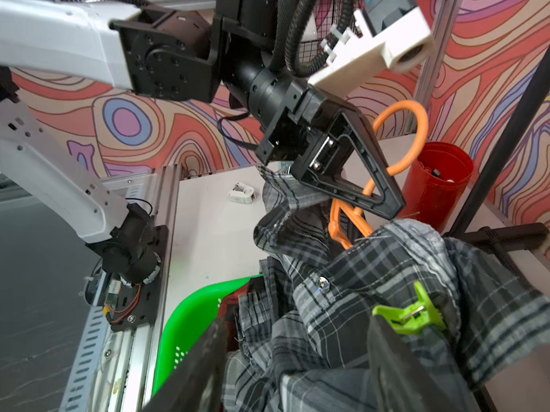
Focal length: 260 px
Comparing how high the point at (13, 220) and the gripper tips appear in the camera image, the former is higher.
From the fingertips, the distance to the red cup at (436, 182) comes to 44.5 cm.
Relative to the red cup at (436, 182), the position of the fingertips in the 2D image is lower.
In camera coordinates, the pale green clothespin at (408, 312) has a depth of 14.9 cm.
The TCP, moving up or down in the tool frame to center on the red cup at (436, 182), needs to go 12.2 cm down.
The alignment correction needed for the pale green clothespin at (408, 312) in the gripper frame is 6.1 cm right and 4.1 cm down.
